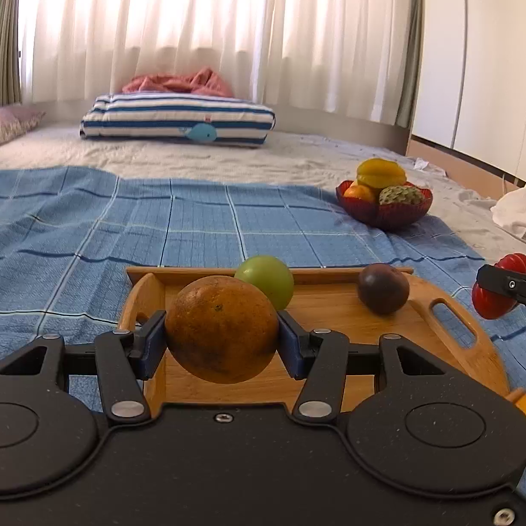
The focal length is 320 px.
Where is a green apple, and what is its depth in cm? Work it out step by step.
Pixel: (264, 271)
Edge pixels: (246, 259), (291, 295)
Size in pixels = √((291 - 246)² + (295 - 259)²) = 58 px
Real size ≈ 5.5 cm
Distance = focal length · real size / size in pixels = 320 · 5.5 / 58 = 30.3 cm
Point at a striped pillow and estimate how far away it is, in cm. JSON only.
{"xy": [180, 117], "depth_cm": 105.5}
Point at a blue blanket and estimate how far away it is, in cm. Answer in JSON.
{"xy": [31, 254], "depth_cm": 35.3}
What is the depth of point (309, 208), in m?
0.619
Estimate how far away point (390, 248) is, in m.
0.488
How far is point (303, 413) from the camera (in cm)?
5.9
